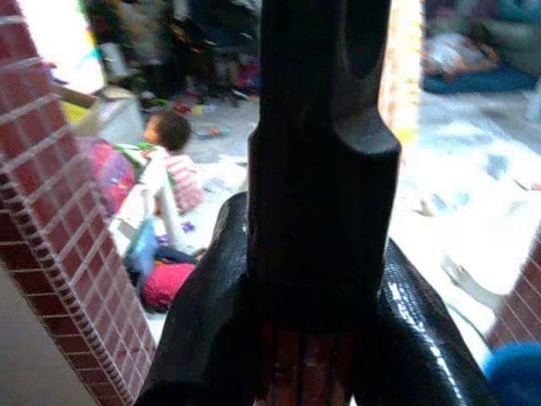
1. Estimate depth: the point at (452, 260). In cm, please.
about 108.3 centimetres
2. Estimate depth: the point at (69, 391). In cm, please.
about 64.6 centimetres
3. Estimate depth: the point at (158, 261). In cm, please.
about 113.8 centimetres
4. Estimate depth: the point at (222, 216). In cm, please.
about 8.2 centimetres
